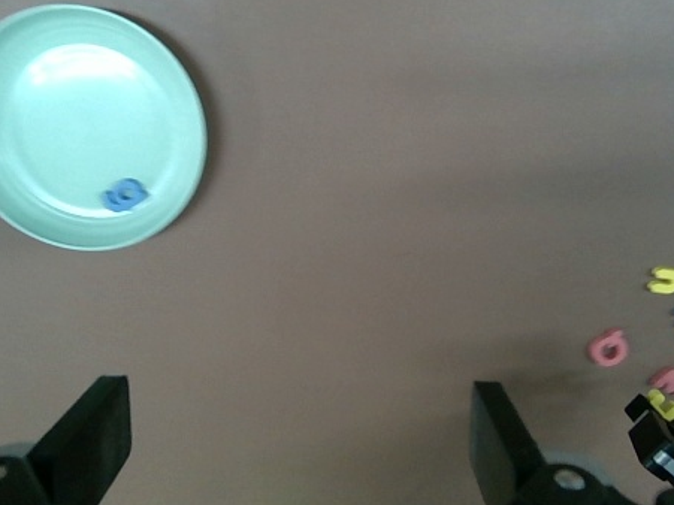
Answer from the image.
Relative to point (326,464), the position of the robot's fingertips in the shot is higher.
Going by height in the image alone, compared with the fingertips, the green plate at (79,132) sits higher.
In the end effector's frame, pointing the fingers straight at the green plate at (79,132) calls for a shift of 20.6cm left and 8.2cm up.
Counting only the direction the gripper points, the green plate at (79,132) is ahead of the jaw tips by 32.7cm.
